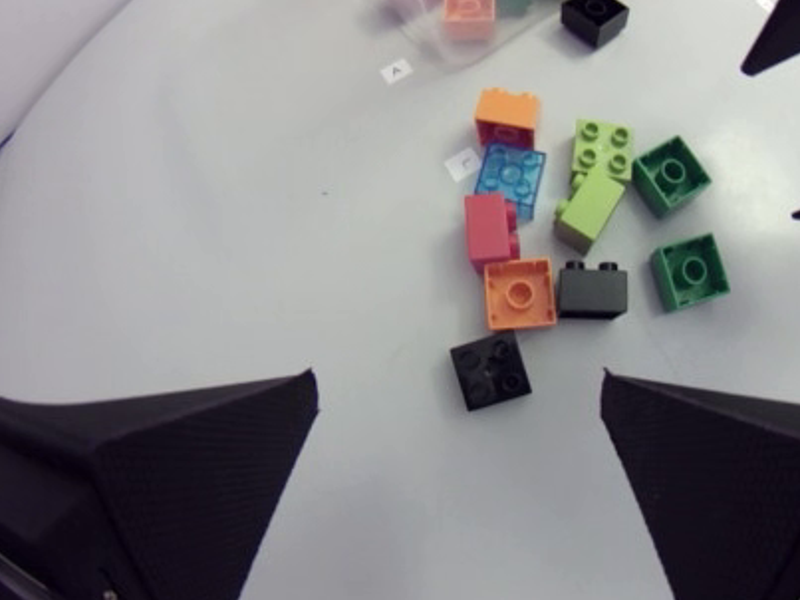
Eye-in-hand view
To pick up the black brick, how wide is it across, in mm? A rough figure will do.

roughly 31 millimetres

